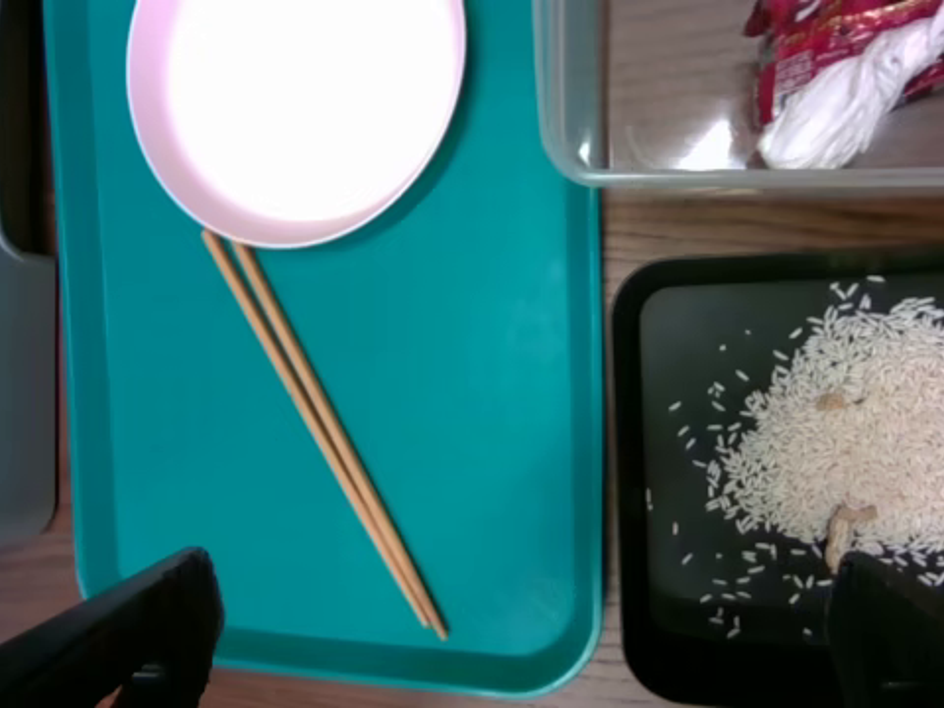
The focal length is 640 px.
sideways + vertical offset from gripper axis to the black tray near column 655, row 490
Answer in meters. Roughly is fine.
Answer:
right by 0.06, then down by 0.12
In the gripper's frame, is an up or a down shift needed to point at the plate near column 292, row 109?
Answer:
up
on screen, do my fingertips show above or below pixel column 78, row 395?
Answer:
Below
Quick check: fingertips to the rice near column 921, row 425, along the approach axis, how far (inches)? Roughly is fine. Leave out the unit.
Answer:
7
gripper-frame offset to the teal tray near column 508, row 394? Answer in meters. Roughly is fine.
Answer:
left by 0.01, then down by 0.08, then forward by 0.21
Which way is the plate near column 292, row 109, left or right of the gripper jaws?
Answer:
left
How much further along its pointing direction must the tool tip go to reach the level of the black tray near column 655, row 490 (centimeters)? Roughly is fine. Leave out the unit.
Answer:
18
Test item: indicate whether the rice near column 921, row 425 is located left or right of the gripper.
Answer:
right
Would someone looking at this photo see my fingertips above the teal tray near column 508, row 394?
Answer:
Nope
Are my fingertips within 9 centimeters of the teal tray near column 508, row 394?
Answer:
Nope
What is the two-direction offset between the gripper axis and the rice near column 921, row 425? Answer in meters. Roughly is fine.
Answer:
right by 0.17, then down by 0.07
